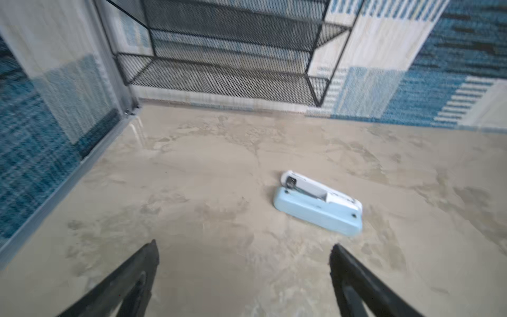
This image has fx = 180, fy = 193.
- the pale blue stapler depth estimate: 22cm
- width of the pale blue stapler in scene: 5cm
